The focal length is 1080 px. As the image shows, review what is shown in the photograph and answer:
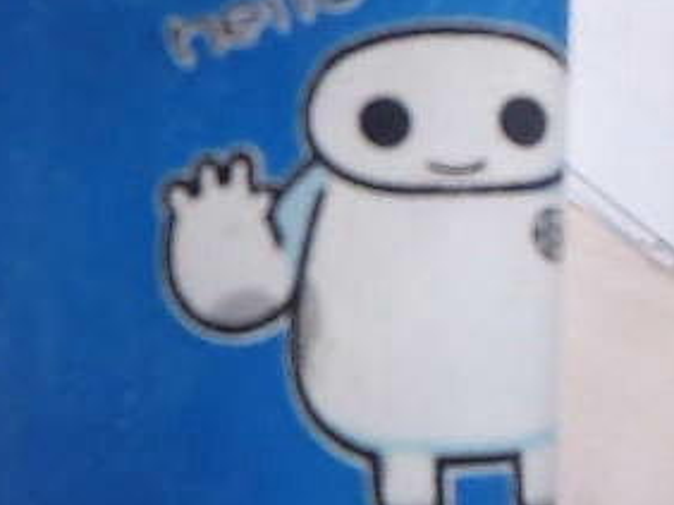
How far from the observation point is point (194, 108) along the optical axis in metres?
0.083

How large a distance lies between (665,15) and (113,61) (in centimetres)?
17.4

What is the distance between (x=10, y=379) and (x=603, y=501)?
15.8cm

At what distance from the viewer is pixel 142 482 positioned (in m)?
0.077

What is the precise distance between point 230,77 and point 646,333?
0.155m

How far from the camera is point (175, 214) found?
8.1 centimetres

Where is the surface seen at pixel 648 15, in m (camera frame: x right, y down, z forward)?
(0.065, -0.050, 0.231)

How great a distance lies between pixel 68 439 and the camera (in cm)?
7.7

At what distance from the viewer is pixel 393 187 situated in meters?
0.080

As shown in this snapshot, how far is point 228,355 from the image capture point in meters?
0.079

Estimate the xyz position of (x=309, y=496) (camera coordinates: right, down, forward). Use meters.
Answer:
(-0.002, 0.017, 0.076)

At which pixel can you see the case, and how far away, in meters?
(194, 345), 0.079 meters

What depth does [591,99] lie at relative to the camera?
22.8 cm

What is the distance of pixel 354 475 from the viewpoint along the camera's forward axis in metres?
0.077
